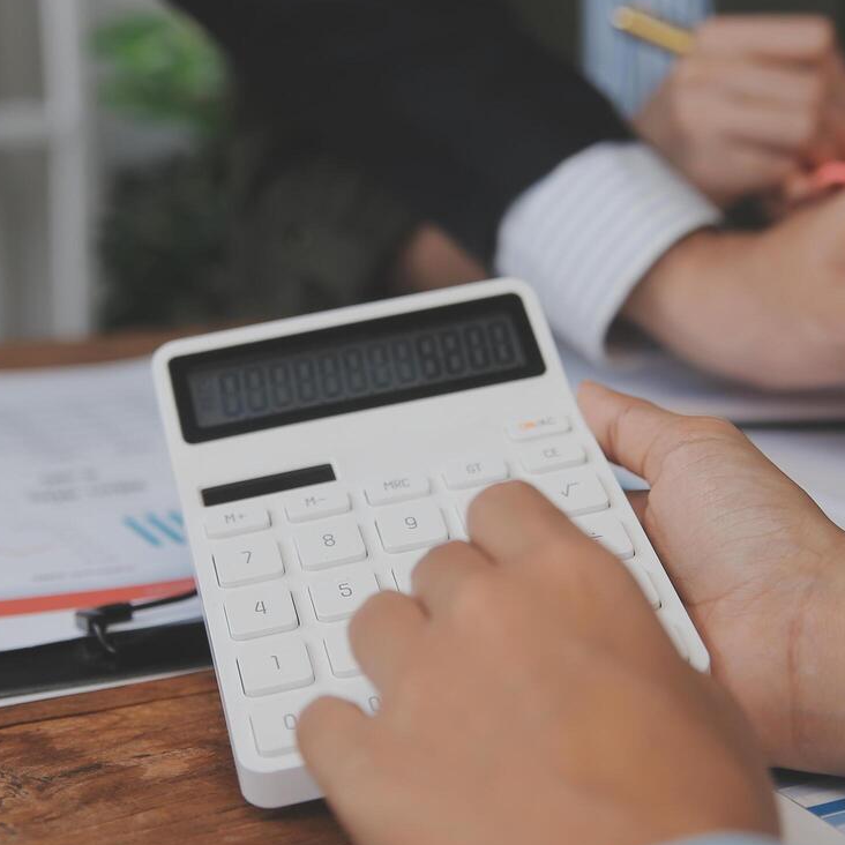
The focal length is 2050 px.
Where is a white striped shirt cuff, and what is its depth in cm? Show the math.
Position in the image: (596, 234)
Edges: (538, 294), (666, 165)
Size in pixels = √((666 - 538)² + (294 - 165)²) = 182 px
True size ≈ 6.6 cm
Depth = focal length × true size / size in pixels = 2050 × 6.6 / 182 = 74.3 cm
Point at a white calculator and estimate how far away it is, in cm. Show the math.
Position in the image: (363, 484)
Edges: (209, 621), (545, 326)
Size in pixels = √((545 - 209)² + (621 - 326)²) = 447 px
True size ≈ 11.8 cm
Depth = focal length × true size / size in pixels = 2050 × 11.8 / 447 = 54.1 cm
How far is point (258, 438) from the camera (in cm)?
54.6
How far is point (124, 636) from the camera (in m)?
0.542
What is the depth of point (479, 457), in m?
0.541
